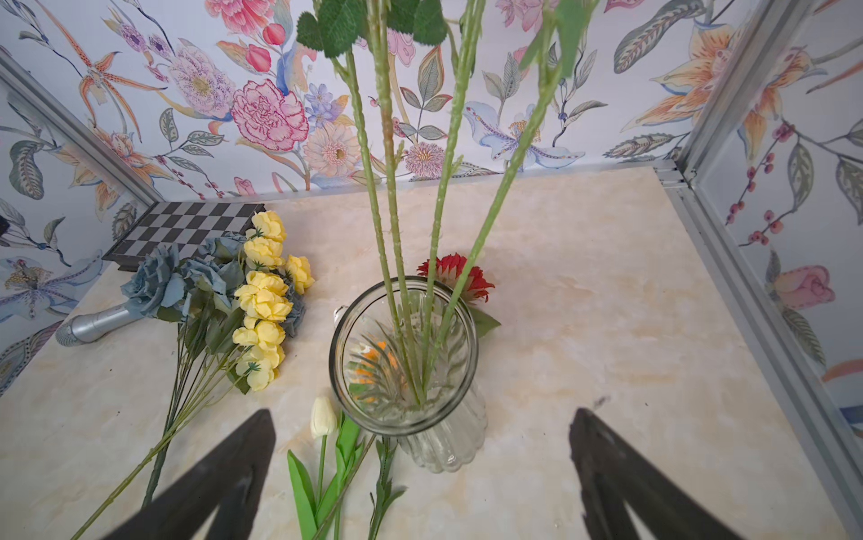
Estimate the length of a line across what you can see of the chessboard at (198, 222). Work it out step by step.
Actual span ≈ 33.7 cm
Edges: (112, 245), (263, 205)
Span in the image = √((263 - 112)² + (245 - 205)²) = 156 px
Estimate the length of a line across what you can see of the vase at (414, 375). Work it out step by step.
Actual span ≈ 8.8 cm
Edges: (332, 385), (475, 368)
Span in the image = √((475 - 332)² + (385 - 368)²) = 144 px
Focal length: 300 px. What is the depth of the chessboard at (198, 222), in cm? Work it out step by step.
Depth = focal length × actual span / span in the image = 300 × 33.7 / 156 = 64.8 cm
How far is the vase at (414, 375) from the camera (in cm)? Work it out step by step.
Depth = focal length × actual span / span in the image = 300 × 8.8 / 144 = 18.3 cm
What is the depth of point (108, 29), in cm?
49.2
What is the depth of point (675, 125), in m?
0.51
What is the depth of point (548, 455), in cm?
32.3
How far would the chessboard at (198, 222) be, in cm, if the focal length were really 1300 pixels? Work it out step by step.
Depth = focal length × actual span / span in the image = 1300 × 33.7 / 156 = 280.8 cm
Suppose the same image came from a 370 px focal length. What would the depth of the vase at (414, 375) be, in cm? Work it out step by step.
Depth = focal length × actual span / span in the image = 370 × 8.8 / 144 = 22.6 cm
